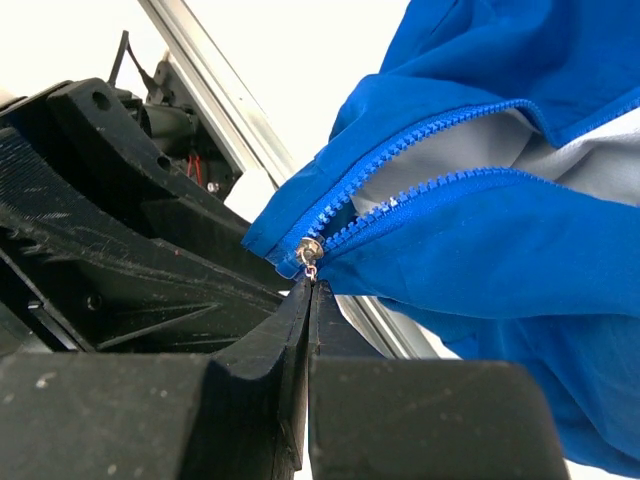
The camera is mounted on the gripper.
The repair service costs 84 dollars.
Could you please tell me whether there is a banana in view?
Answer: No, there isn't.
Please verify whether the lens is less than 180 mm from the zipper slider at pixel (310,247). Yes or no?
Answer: Yes.
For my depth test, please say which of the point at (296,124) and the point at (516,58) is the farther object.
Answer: The point at (296,124).
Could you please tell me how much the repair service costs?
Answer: The repair service costs 84 dollars.
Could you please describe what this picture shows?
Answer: A black robotic gripper is holding the pull of a partly open zipper on a blue fabric item with a pale lining, above a white surface.
